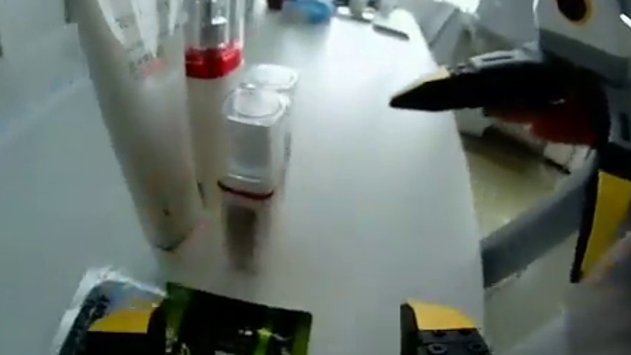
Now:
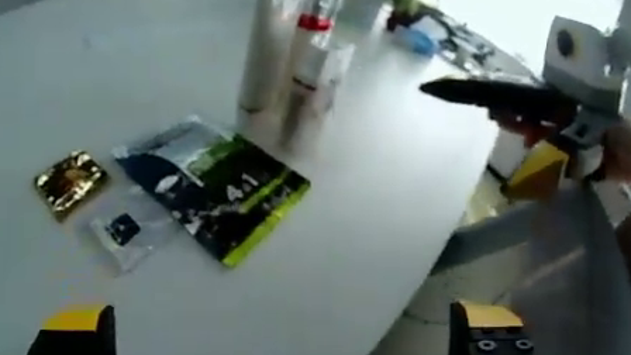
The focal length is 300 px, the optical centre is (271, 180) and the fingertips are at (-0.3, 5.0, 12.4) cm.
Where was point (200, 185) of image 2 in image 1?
out of view
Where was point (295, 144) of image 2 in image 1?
[257, 261]
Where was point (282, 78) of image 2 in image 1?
[196, 172]
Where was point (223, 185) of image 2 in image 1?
out of view
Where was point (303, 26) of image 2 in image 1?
[197, 73]
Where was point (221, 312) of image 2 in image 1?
out of view
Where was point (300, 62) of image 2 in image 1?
[223, 154]
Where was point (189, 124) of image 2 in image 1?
[97, 291]
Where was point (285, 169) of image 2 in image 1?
[265, 313]
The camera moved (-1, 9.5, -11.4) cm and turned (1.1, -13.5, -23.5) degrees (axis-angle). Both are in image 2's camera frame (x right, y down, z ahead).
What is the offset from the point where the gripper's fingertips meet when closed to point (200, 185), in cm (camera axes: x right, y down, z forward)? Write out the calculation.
Same point in image 1: out of view, so can't triangulate
Estimated depth ≈ 25.3 cm
Right of the camera ≈ -6.2 cm
Down from the camera ≈ 0.4 cm
Offset = (right, down, depth) − fingertips = (-6.2, 0.4, 25.3) − (-0.3, 5.0, 12.4) = (-5.9, -4.6, 12.9) cm
Between the fingers? no
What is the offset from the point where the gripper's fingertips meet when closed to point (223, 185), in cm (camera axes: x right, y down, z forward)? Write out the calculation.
Same point in image 1: out of view, so can't triangulate
Estimated depth ≈ 25.8 cm
Right of the camera = (x − centre x) × depth ÷ focal length = (223 − 271) × 25.8 ÷ 300 = -4.1 cm
Down from the camera = (y − centre y) × depth ÷ focal length = (185 − 180) × 25.8 ÷ 300 = 0.4 cm
Offset = (right, down, depth) − fingertips = (-4.1, 0.4, 25.8) − (-0.3, 5.0, 12.4) = (-3.8, -4.6, 13.4) cm
Between the fingers? no
